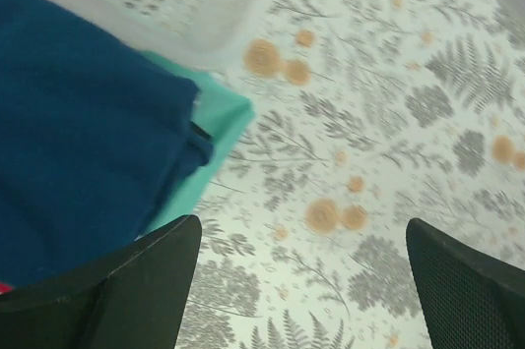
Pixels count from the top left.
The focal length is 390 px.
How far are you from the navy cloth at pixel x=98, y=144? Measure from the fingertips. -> 16.8 cm
